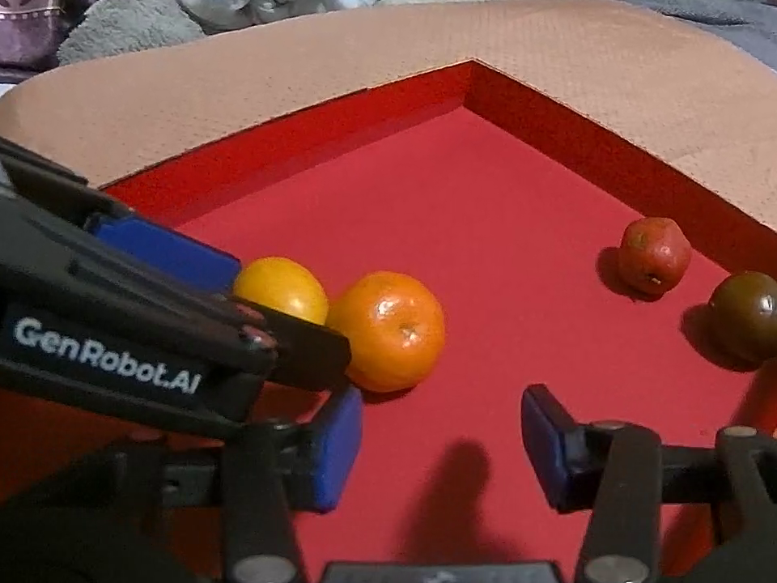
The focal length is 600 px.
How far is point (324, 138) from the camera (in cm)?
28.9
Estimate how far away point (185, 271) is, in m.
0.182
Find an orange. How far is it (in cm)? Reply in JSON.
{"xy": [388, 329], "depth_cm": 18.4}
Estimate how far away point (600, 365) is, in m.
0.227
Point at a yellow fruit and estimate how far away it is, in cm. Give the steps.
Pixel: (281, 289)
Edges: (240, 271), (329, 300)
Apparent size = √((329 - 240)² + (300 - 271)²) = 94 px
True size ≈ 3.2 cm
Distance from the camera = focal length · true size / apparent size = 600 · 3.2 / 94 = 20.4 cm
